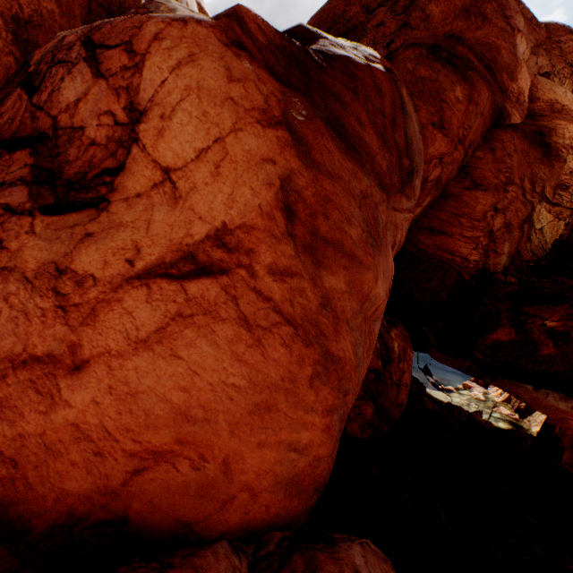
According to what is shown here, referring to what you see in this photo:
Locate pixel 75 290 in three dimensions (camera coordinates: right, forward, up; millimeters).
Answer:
(-4370, 5938, -83)

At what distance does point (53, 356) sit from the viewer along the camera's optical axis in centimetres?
572

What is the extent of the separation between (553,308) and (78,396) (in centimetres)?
1784

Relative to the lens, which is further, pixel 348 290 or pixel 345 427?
pixel 345 427

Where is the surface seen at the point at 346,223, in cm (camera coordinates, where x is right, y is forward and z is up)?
(167, 792, 174)

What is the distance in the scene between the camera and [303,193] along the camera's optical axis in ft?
24.5

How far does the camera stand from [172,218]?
22.5ft

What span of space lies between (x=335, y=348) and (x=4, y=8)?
15052 mm

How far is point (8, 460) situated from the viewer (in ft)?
18.5

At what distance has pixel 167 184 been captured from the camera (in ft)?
22.8

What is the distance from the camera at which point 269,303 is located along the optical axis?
7.06 m

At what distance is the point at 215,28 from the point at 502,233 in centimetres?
1843

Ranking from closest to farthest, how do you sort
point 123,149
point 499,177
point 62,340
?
point 62,340
point 123,149
point 499,177

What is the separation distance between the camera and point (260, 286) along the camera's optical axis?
273 inches

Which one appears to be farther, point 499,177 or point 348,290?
point 499,177

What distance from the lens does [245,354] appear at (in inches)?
262

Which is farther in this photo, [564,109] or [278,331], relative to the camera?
[564,109]

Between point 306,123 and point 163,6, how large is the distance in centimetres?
663

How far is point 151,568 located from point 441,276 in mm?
18816

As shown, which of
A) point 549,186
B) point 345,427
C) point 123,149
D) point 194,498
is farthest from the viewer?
point 549,186

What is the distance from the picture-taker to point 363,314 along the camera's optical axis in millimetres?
9008

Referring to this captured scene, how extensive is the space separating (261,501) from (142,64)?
11199mm

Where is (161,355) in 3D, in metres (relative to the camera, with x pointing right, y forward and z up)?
(-2.67, 6.12, -1.48)
